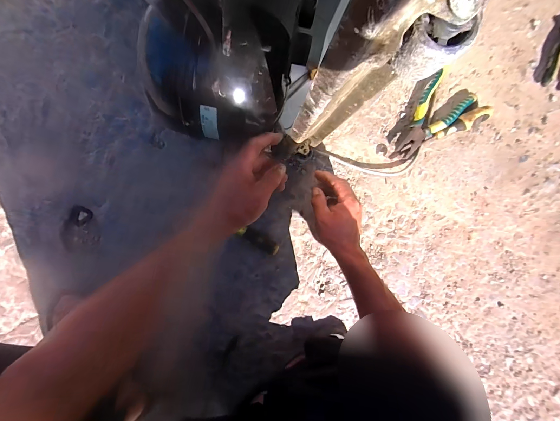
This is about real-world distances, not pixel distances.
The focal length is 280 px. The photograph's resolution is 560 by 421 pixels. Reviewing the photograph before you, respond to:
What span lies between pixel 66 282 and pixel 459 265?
79.1 centimetres

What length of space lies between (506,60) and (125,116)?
2.583 feet

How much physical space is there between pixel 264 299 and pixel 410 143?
0.427 metres

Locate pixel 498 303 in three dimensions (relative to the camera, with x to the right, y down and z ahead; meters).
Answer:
(0.472, 0.200, 0.595)

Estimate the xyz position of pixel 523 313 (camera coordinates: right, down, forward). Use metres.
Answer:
(0.530, 0.224, 0.599)

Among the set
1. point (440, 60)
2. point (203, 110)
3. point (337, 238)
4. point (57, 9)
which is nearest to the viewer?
point (440, 60)

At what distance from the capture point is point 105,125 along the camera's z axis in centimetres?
52.6

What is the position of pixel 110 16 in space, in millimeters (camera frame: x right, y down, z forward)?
(-314, -359, 510)

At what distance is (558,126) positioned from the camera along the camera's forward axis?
1.954 ft

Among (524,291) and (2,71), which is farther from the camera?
(524,291)

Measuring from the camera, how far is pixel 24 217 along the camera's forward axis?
52.1 centimetres

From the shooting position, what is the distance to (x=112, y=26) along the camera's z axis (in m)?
0.511

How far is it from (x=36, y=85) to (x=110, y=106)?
14.1 cm

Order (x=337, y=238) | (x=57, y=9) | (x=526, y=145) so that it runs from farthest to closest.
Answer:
(x=526, y=145) → (x=57, y=9) → (x=337, y=238)

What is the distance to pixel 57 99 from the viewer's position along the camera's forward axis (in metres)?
0.518

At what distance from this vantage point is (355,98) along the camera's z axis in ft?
0.834

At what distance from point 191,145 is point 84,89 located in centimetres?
22.4

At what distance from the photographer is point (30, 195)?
0.521 meters

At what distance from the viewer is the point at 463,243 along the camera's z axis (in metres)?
0.581

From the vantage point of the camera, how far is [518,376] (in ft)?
2.002

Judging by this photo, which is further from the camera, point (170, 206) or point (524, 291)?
point (524, 291)

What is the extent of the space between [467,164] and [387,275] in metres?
0.285

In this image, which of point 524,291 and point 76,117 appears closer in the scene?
point 76,117
